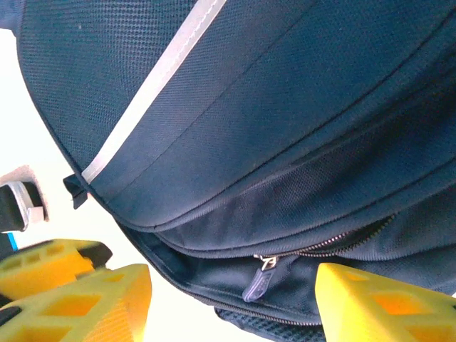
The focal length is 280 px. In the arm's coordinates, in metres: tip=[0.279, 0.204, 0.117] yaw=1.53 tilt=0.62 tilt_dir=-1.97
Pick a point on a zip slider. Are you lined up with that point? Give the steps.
Zip slider: at (257, 288)
Where the gripper would land, going straight down: (283, 230)
Gap right in the image ≈ -0.016 m
Gap up in the image ≈ -0.041 m
Image right, in the arm's axes = (cos(yaw), sin(yaw)) = (cos(1.53), sin(1.53)) = (0.041, 0.999)
Image up, in the arm's axes = (-sin(yaw), cos(yaw)) = (-0.999, 0.041)
Move = gap right × image right + gap up × image up = -0.016 × (0.041, 0.999) + (-0.041) × (-0.999, 0.041) = (0.040, -0.018) m
Goal = tip + move = (0.279, 0.204) + (0.040, -0.018) = (0.319, 0.186) m
Length of the move = √(0.040² + (-0.018)²) = 0.044 m
Lined up (within 0.02 m)? 0.044 ≥ 0.02, so no
